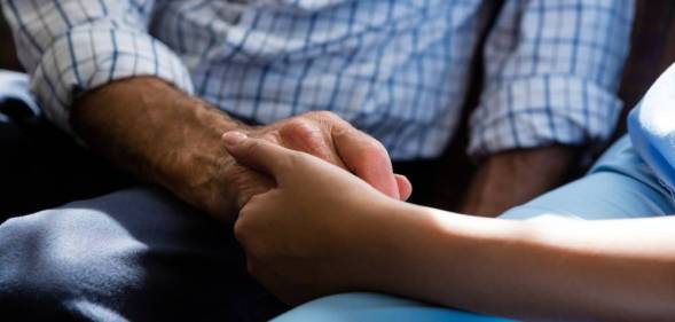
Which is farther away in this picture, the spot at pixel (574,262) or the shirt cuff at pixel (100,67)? shirt cuff at pixel (100,67)
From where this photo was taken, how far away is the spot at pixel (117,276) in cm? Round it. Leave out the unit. 71
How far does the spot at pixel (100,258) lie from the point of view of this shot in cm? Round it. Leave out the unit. 71
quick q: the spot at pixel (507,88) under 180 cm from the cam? yes
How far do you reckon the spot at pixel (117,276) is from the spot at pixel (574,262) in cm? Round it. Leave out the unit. 29
